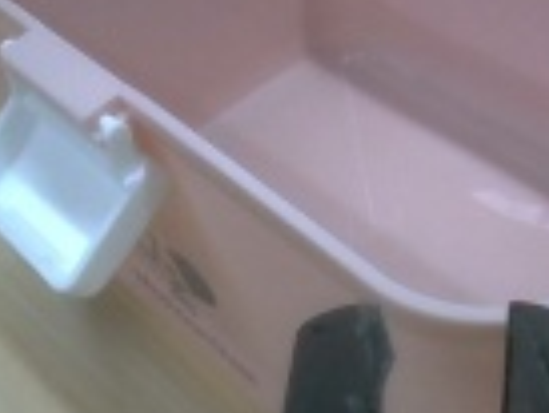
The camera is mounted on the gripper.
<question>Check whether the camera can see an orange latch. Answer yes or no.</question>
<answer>no</answer>
